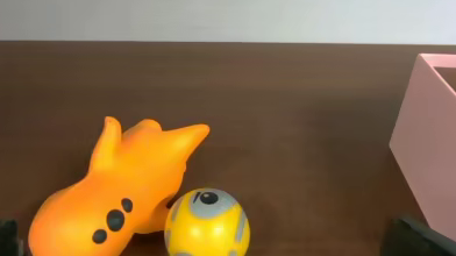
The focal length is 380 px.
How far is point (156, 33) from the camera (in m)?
0.616
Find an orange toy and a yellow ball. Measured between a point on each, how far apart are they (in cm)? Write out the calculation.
Orange toy: at (109, 207), depth ≈ 24.9 cm
Yellow ball: at (208, 232), depth ≈ 23.5 cm
Difference in the image plane ≈ 6.6 cm
Depth difference = 24.9 − 23.5 = 1.4 cm
Straight-line distance = √(difference in the image plane² + depth difference²) = √(6.6² + 1.4²) = 6.7 cm
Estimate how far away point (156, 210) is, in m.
0.283
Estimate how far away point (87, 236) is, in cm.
23.4
